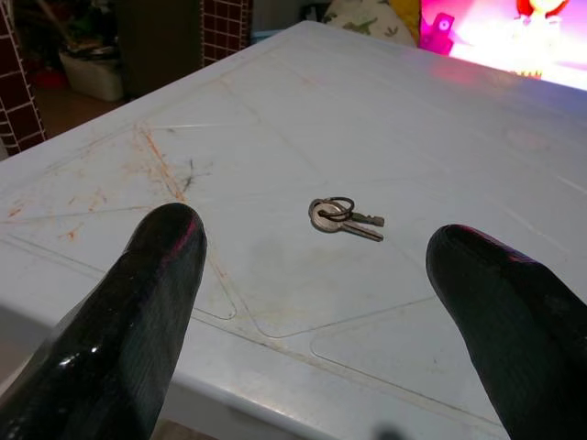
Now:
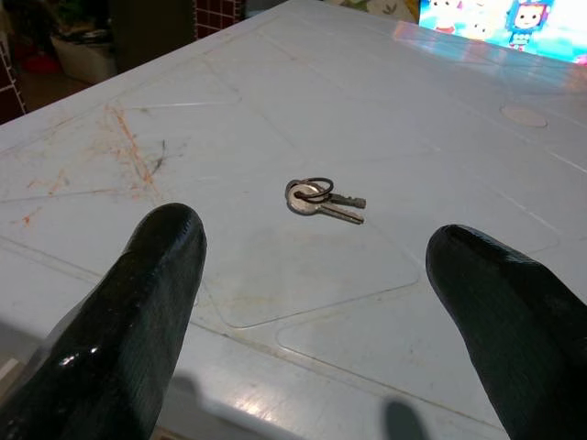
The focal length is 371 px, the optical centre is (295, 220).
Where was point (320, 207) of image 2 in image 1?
[342, 225]
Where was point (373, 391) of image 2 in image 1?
[403, 398]
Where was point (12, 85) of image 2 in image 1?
[30, 102]
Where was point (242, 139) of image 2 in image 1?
[264, 159]
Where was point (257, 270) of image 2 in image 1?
[288, 284]
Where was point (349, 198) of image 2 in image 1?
[369, 217]
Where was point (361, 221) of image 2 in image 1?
[381, 238]
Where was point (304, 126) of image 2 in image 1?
[321, 147]
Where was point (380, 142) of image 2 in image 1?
[393, 163]
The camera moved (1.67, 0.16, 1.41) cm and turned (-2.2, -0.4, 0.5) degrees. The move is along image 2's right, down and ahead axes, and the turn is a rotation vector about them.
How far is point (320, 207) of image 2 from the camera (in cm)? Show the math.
In image 1: (342, 225)
Lens distortion: small
Corrected for the turn = (342, 225) rotated by (2.2, 0.4, -0.5) degrees = (345, 210)
Parallax in x = 345 - 320 = 25 px
Pixels from centre = 345 - 295 = 50 px
Depth = (focal length * move right - pixels from centre * move ahead) / parallax = (371 * 1.67 - 50 * 1.41) / 25 = (619.57 - 70.5) / 25 = 549.07 / 25 = 22.0 cm
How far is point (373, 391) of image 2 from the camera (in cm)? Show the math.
In image 1: (403, 398)
Lens distortion: small
Corrected for the turn = (403, 398) rotated by (2.2, 0.4, -0.5) degrees = (405, 380)
Parallax in x = 405 - 373 = 32 px
Pixels from centre = 405 - 295 = 110 px
Depth = (focal length * move right - pixels from centre * move ahead) / parallax = (371 * 1.67 - 110 * 1.41) / 32 = (619.57 - 155.1) / 32 = 464.47 / 32 = 14.5 cm
